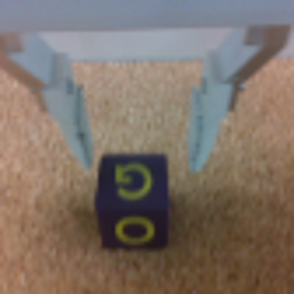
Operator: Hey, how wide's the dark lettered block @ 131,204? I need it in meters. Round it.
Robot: About 0.03 m.
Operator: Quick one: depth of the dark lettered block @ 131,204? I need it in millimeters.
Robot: About 174 mm.
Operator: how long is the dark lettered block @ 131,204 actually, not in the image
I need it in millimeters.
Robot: About 46 mm.
